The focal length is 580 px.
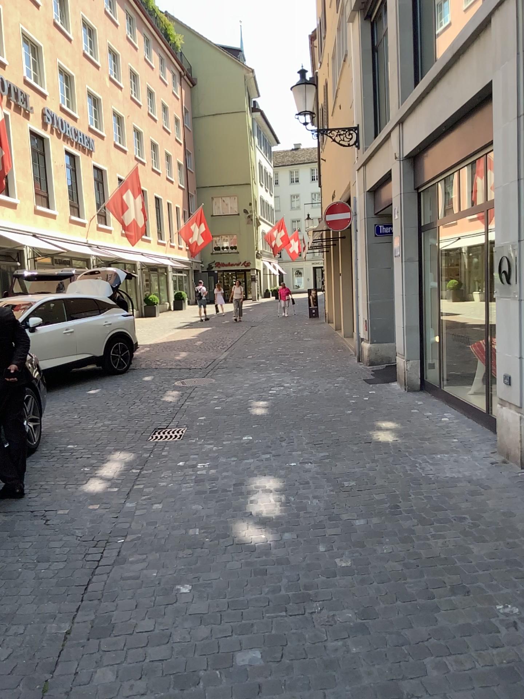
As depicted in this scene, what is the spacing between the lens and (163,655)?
2.56m

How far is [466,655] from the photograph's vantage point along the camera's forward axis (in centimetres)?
239

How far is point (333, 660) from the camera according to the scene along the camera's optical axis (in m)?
2.43

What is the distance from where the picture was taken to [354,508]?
4.02 metres

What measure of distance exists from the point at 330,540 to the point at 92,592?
1396 mm

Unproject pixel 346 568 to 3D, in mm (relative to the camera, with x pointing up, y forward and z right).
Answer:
(-1209, 3191, 458)

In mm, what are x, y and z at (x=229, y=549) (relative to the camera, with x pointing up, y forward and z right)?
(-1224, 3537, -206)

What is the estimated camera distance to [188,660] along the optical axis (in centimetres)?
251

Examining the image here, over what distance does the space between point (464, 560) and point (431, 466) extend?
5.14 ft

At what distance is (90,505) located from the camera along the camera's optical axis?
435 centimetres

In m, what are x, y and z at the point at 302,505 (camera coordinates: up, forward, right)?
(-1.12, 4.14, 0.28)

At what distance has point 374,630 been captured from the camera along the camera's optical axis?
8.56 feet

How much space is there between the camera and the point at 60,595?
3109 millimetres

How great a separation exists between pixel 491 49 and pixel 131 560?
14.9 feet

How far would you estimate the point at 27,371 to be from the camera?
195 inches
